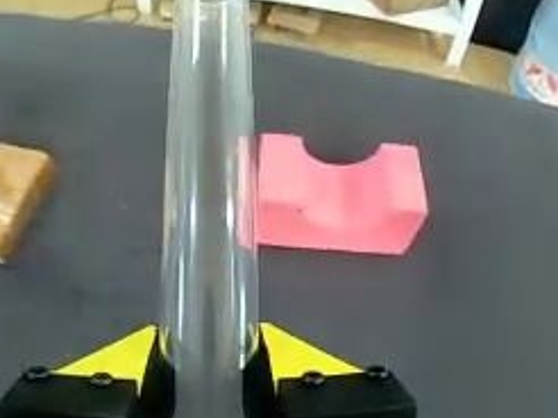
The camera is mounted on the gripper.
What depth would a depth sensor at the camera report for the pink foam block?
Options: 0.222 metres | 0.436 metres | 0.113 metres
0.222 metres
